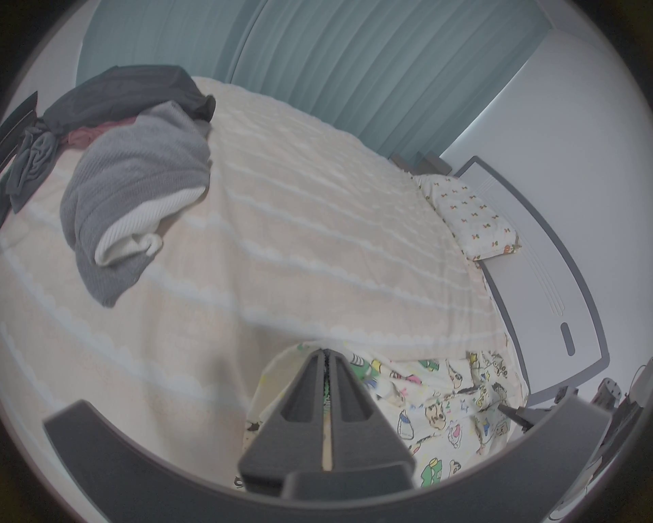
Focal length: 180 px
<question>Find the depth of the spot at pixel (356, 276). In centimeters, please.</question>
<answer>It's about 24.2 cm away.</answer>
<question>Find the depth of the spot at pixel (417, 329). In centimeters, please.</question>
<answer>It's about 25.1 cm away.</answer>
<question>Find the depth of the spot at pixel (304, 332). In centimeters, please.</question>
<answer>It's about 16.2 cm away.</answer>
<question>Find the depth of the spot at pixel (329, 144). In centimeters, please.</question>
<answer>It's about 57.5 cm away.</answer>
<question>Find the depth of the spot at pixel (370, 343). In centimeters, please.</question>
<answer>It's about 19.4 cm away.</answer>
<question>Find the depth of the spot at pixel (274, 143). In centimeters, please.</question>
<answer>It's about 36.7 cm away.</answer>
